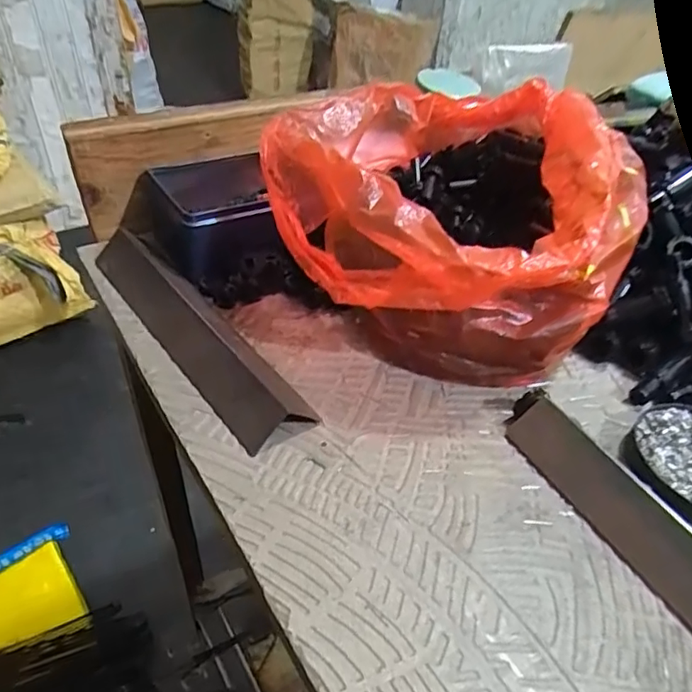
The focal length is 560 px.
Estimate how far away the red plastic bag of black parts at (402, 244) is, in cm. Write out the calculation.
Endpoints: (270, 208), (649, 208)
Real size: about 29.0 cm
Apparent size = 649 - 270 = 379 px
Depth = focal length * real size / apparent size = 560 * 29.0 / 379 = 42.8 cm
